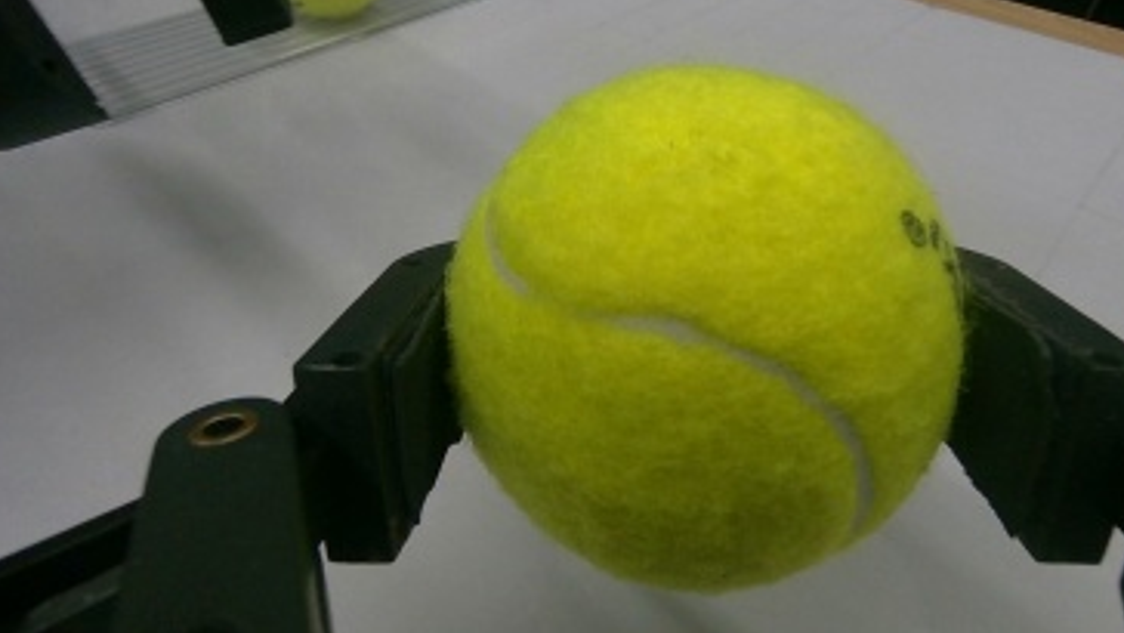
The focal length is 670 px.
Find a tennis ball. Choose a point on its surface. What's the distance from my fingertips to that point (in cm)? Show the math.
Where the fingertips would meet: at (691, 307), depth ≈ 11.2 cm
Tennis ball: at (705, 285), depth ≈ 5.0 cm
Ahead = object depth − fingertip depth = 5.0 − 11.2 = -6.2 cm
Right of the fingertips ≈ -0.4 cm
Down from the fingertips ≈ -0.5 cm
Total distance = √(ahead² + right² + down²) = √((-6.2)² + (-0.4)² + (-0.5)²) = 6.2 cm
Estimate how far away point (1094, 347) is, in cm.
6.8
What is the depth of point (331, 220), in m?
0.23
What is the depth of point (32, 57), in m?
0.11
